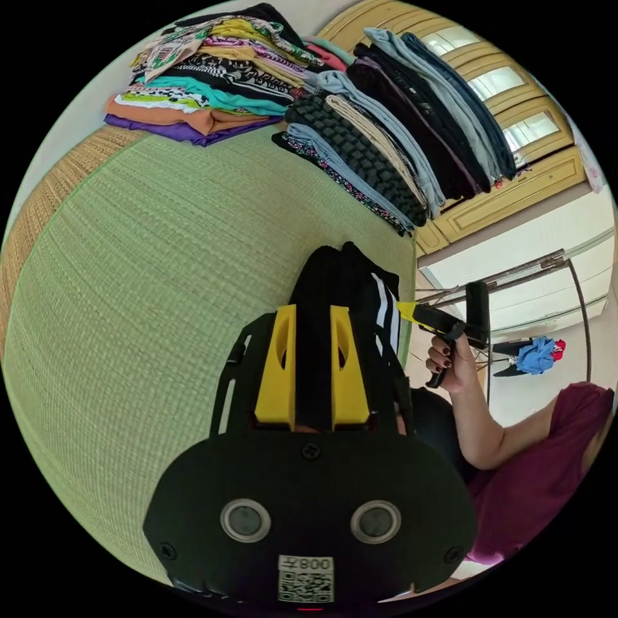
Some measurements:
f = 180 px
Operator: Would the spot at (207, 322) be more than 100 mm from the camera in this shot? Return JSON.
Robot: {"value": true}
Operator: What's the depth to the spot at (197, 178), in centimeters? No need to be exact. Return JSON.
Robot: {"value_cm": 24}
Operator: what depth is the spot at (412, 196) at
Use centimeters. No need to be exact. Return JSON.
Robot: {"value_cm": 40}
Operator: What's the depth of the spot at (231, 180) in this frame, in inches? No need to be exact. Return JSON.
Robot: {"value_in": 11}
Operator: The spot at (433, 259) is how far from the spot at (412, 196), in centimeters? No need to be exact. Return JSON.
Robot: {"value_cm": 217}
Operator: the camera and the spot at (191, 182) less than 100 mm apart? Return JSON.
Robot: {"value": false}
